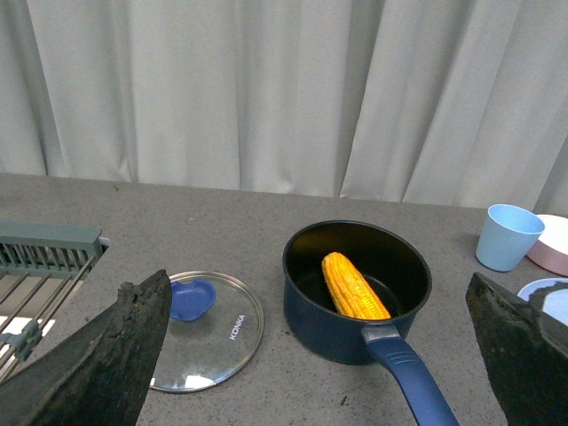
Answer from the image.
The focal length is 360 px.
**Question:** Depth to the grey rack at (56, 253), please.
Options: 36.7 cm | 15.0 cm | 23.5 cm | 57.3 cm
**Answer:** 57.3 cm

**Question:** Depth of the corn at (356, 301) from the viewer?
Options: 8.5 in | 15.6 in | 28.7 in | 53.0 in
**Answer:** 15.6 in

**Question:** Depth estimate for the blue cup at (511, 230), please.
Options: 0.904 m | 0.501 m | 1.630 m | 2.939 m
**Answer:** 0.501 m

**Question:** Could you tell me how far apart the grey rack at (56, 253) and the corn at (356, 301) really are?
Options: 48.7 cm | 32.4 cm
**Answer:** 48.7 cm

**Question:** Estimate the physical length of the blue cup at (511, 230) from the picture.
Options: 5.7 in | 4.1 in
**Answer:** 4.1 in

